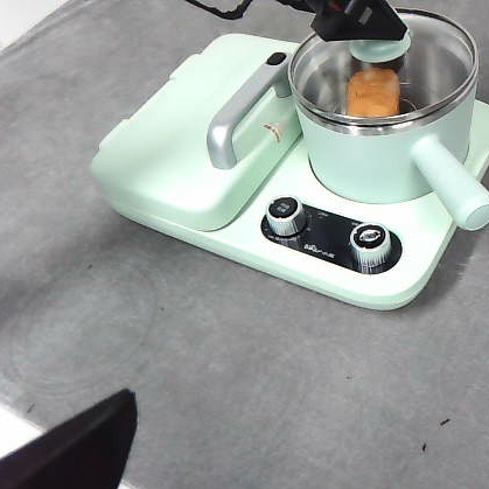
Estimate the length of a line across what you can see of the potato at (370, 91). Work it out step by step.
Physical size ≈ 4.4 cm
Edges: (347, 91), (399, 91)
Apparent size = 399 - 347 = 52 px
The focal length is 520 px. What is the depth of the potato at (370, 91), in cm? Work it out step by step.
Depth = focal length × physical size / apparent size = 520 × 4.4 / 52 = 44.0 cm
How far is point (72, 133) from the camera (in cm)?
70.7
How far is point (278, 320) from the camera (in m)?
0.485
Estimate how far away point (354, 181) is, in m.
0.459
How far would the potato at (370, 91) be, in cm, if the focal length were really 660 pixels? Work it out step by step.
Depth = focal length × physical size / apparent size = 660 × 4.4 / 52 = 55.8 cm
